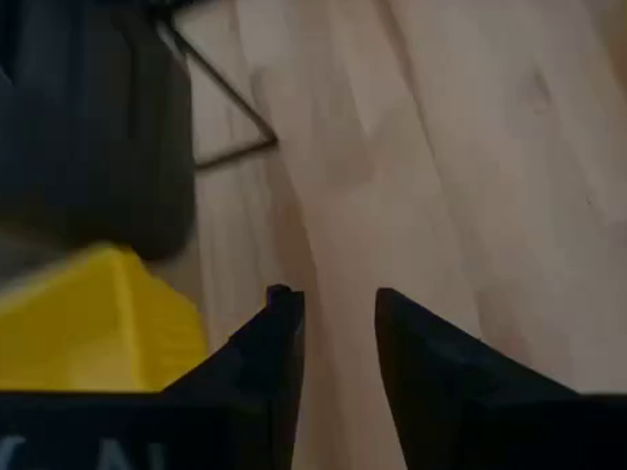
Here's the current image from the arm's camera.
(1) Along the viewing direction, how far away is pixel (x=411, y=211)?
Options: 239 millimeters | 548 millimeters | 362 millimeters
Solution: 362 millimeters
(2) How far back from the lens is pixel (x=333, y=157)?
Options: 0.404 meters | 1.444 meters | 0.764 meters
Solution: 0.404 meters
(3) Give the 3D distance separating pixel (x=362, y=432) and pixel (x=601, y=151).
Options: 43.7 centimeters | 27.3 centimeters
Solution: 27.3 centimeters
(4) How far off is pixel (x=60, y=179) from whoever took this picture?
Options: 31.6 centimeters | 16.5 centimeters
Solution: 16.5 centimeters
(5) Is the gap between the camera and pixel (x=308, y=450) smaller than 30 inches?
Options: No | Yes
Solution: Yes
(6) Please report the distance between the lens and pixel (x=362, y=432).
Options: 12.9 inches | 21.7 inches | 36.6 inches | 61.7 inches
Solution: 12.9 inches
